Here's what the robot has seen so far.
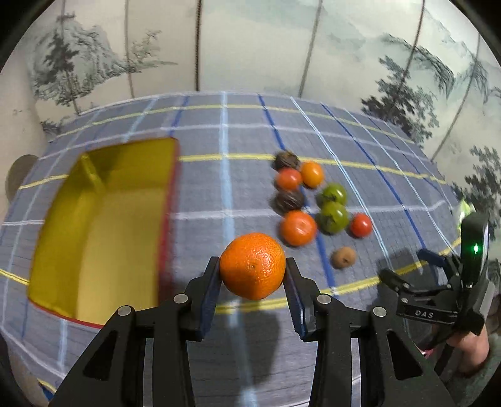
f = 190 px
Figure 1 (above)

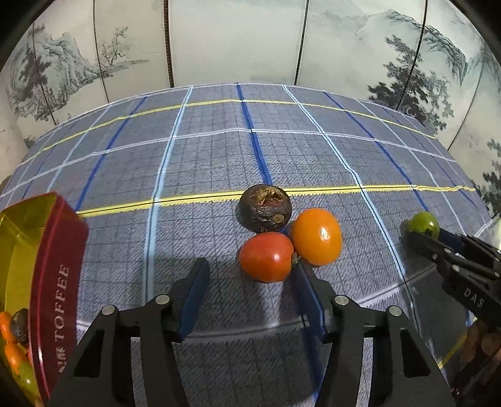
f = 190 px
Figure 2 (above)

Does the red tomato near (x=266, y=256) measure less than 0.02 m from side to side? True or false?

false

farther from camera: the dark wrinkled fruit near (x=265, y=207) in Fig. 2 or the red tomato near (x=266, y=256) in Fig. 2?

Farther: the dark wrinkled fruit

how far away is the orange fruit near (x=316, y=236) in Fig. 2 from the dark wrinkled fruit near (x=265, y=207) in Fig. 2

My estimate is 0.039 m.

